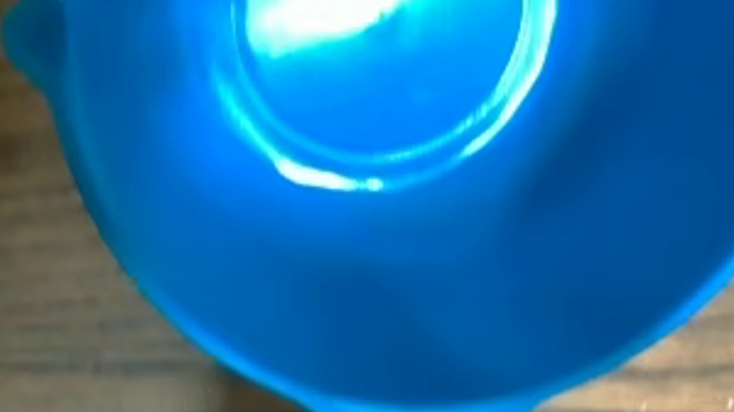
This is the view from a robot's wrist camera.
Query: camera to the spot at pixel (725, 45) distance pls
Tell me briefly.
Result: Estimated at 4.2 in.
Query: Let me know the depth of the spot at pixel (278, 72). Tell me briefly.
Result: 5.1 in, roughly.
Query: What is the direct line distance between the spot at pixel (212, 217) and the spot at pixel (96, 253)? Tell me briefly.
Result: Around 1.4 in, point to point.
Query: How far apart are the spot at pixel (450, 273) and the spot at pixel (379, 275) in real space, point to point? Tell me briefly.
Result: About 0.4 in apart.
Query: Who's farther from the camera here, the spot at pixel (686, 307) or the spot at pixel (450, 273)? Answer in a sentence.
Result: The spot at pixel (450, 273) lies farther out.
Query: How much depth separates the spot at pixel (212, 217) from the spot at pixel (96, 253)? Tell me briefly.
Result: Just about 1.0 in.
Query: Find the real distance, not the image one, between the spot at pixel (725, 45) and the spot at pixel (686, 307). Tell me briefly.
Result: About 1.3 in, straight-line.
